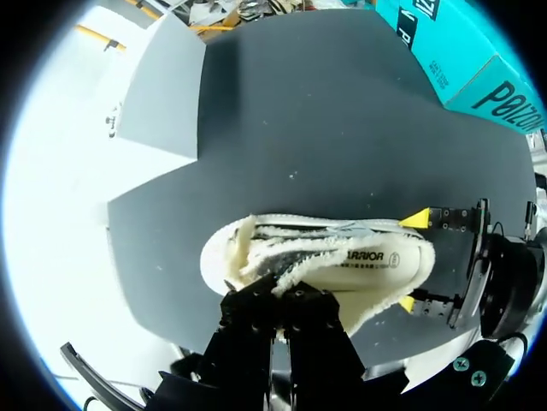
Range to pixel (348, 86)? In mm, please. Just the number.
187
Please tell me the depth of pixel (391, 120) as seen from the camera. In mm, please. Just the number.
176
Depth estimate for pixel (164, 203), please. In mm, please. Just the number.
267
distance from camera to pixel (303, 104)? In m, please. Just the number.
0.204
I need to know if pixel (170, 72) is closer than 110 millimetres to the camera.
nope
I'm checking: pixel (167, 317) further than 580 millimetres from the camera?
nope
